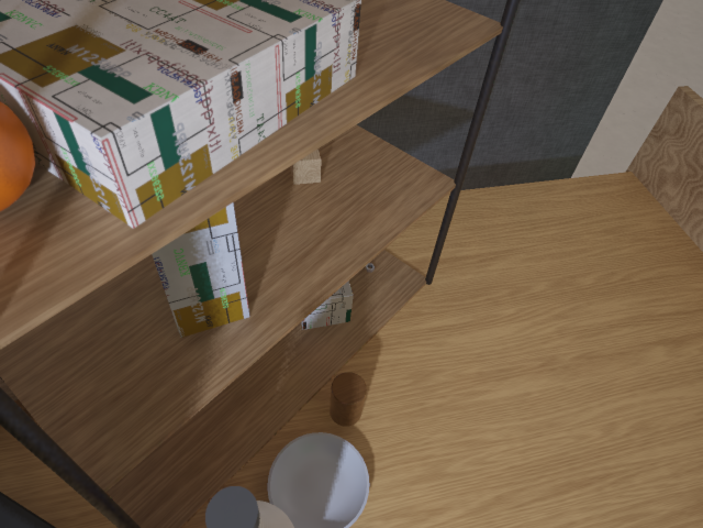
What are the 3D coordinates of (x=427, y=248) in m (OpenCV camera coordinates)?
(0.128, -0.027, 0.849)

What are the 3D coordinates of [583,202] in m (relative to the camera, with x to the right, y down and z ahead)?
(0.437, -0.115, 0.952)

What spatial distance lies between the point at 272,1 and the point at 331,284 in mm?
270

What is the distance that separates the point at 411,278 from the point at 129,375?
0.462 m

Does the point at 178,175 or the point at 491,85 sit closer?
the point at 178,175

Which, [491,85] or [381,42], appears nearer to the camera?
[381,42]

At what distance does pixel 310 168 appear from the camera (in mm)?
607

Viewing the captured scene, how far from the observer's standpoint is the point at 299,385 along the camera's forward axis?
2.186ft

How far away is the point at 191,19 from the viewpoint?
0.325 metres

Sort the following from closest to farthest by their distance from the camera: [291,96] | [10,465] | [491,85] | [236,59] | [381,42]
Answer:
[236,59] < [291,96] < [381,42] < [491,85] < [10,465]

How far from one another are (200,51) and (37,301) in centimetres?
16.6

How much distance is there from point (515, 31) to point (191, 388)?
0.819 m

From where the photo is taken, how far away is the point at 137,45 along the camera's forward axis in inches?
11.77

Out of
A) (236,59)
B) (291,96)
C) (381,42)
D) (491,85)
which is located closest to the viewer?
(236,59)

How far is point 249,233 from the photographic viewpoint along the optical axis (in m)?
0.563

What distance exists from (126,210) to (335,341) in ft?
1.538

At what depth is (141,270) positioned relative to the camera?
20.47 inches

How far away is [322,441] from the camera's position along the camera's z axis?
2.007 feet

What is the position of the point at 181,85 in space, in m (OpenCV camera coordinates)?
(-0.092, -0.097, 0.275)

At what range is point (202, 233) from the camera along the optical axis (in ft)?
1.270

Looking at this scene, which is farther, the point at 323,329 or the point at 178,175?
the point at 323,329

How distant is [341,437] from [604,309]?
1.517 ft

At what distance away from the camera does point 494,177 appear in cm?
117.8
